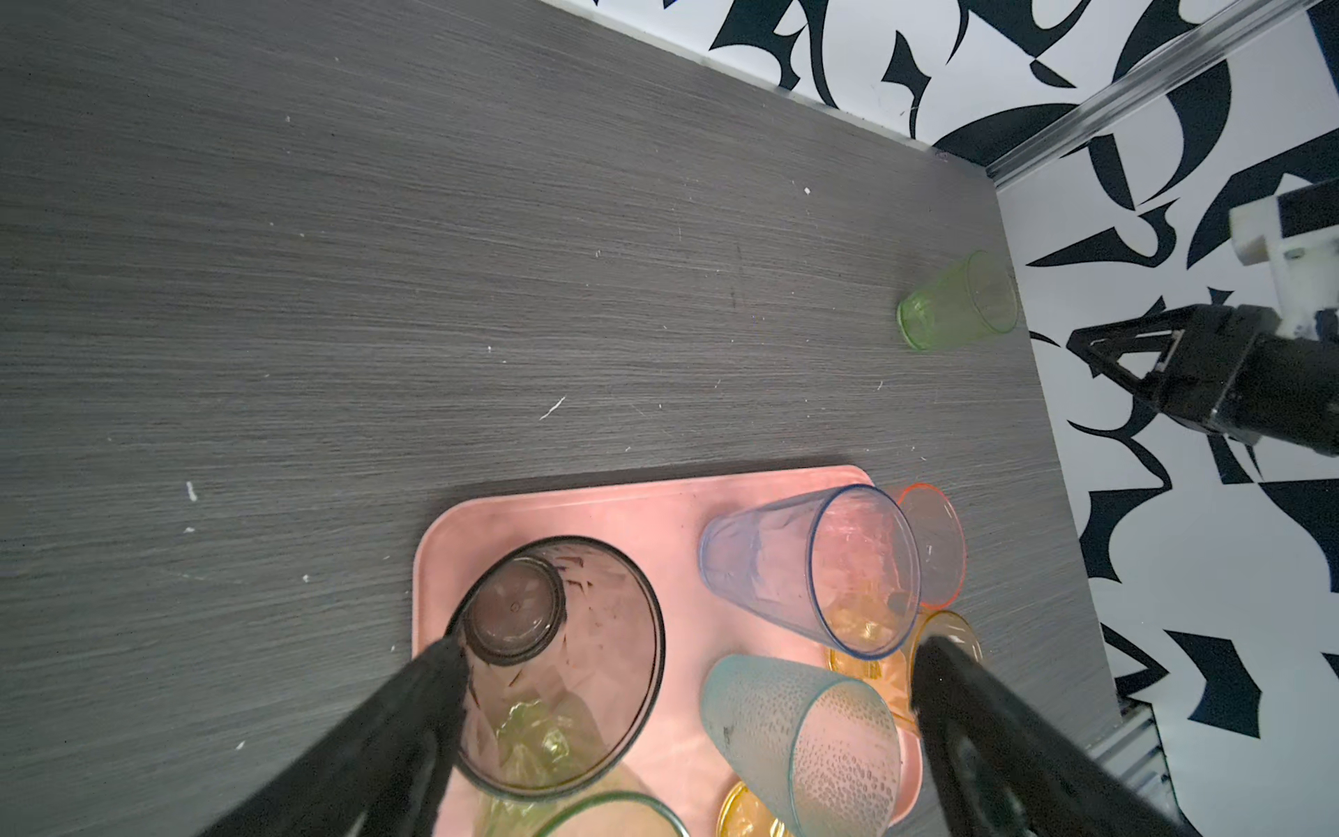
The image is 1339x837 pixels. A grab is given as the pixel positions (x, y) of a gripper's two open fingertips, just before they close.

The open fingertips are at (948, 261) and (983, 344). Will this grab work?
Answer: Yes

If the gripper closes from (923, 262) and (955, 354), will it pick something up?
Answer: No

